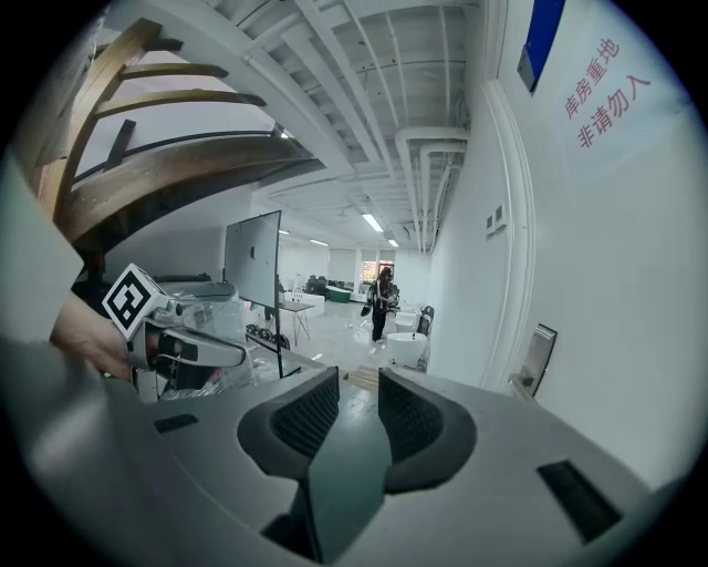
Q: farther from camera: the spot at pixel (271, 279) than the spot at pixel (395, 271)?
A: no
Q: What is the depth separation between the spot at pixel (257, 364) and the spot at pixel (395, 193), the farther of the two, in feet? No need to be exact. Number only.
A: 2
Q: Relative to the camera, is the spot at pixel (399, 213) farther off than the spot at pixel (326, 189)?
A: yes
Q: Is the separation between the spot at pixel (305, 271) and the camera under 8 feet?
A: no
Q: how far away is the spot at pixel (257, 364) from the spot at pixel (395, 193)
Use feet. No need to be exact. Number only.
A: 10
